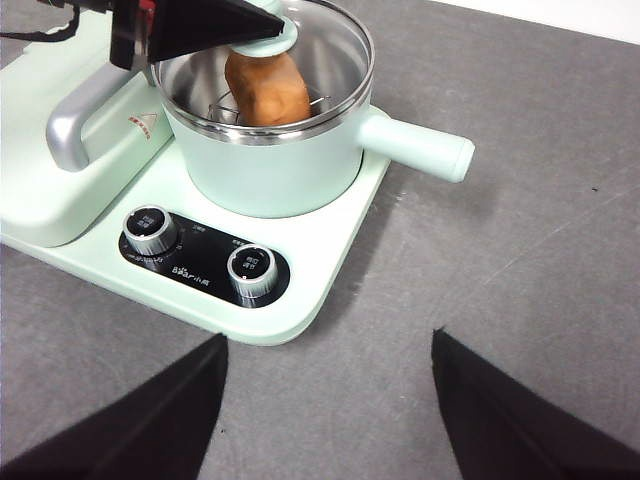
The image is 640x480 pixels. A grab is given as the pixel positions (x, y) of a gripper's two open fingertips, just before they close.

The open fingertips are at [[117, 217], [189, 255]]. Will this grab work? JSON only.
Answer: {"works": true}

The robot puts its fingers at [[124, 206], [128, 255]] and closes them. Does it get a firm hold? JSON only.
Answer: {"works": false, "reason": "slips"}

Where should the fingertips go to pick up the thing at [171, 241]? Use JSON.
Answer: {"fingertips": [[107, 217], [202, 253]]}

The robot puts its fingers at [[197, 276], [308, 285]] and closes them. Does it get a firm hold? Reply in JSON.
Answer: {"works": true}

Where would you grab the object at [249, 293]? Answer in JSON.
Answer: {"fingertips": [[215, 283], [291, 267]]}

